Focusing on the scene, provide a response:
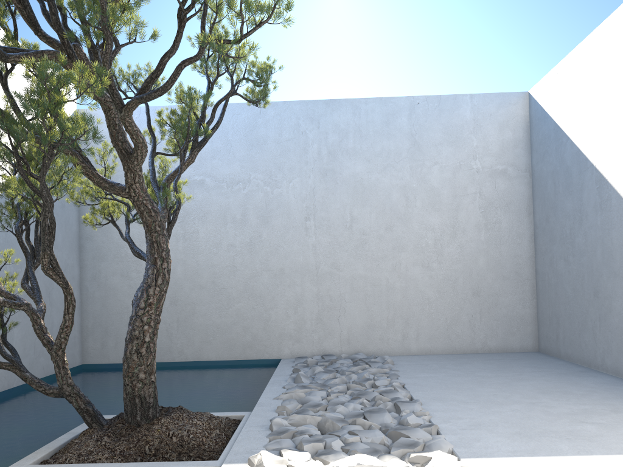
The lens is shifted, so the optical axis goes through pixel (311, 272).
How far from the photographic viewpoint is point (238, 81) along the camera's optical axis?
3468 millimetres

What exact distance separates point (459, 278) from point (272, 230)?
2.04 metres

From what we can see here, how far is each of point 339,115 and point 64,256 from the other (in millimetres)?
3194

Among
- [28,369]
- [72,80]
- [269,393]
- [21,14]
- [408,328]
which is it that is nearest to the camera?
[72,80]

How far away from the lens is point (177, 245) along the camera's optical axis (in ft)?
18.9

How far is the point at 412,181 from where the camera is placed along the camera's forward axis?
225 inches

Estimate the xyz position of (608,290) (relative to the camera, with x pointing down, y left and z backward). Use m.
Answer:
(0.14, -2.33, -4.22)

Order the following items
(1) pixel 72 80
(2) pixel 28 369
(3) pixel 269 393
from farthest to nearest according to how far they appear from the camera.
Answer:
1. (2) pixel 28 369
2. (3) pixel 269 393
3. (1) pixel 72 80

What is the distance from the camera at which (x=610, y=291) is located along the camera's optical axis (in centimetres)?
420

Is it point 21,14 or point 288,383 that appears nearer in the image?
point 21,14

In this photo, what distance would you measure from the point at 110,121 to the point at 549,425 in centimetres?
276

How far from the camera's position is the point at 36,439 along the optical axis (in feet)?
10.1

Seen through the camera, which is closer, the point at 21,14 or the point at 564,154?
the point at 21,14

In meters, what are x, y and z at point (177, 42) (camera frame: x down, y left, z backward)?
(-0.91, 0.53, -2.13)

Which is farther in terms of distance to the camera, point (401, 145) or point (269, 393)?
point (401, 145)

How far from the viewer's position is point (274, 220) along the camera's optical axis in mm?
5744

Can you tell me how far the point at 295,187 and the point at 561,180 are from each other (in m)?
2.60

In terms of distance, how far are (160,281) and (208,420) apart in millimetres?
823

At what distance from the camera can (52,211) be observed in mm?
2424

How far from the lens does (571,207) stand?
189 inches

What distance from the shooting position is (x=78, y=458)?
2.56 m

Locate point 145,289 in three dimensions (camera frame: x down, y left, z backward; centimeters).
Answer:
(9, 85, -277)

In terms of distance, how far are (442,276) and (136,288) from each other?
326cm
